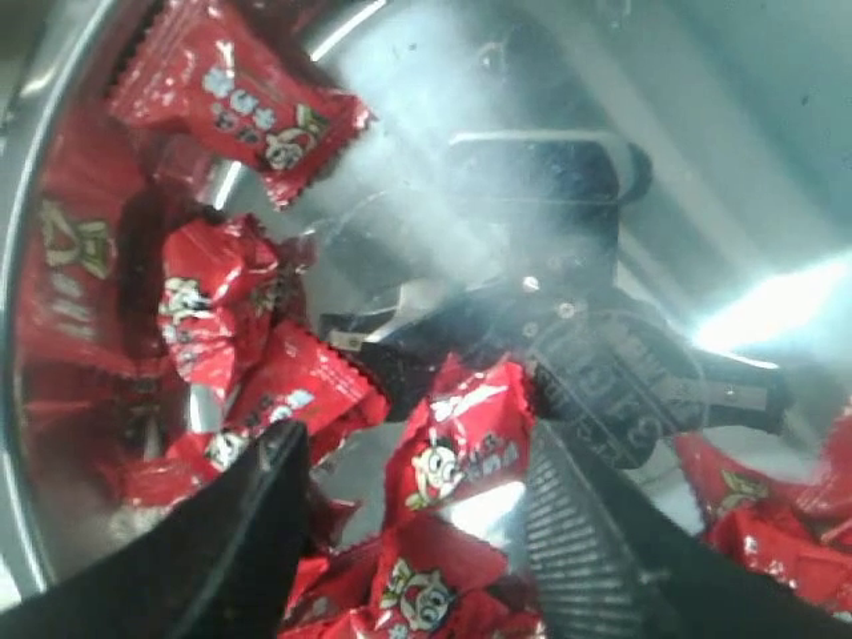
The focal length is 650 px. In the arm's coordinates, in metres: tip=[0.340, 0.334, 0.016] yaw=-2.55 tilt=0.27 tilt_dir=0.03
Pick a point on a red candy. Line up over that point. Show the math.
Red candy: at (203, 79)
Where the gripper would land: (432, 442)
Error right in the image ≈ -0.041 m
Error up in the image ≈ 0.068 m
Image right, in the arm's axes = (cos(yaw), sin(yaw)) = (cos(-2.55), sin(-2.55)) = (-0.830, -0.558)
Image up, in the arm's axes = (-sin(yaw), cos(yaw)) = (0.558, -0.830)
Move = error right × image right + error up × image up = -0.041 × (-0.830, -0.558) + 0.068 × (0.558, -0.830) = (0.072, -0.034) m
Target = tip + move = (0.340, 0.334) + (0.072, -0.034) = (0.412, 0.300) m
Distance to move = √(0.072² + (-0.034)²) = 0.080 m
Lined up before the move (within 0.02 m)? 0.080 ≥ 0.02, so no
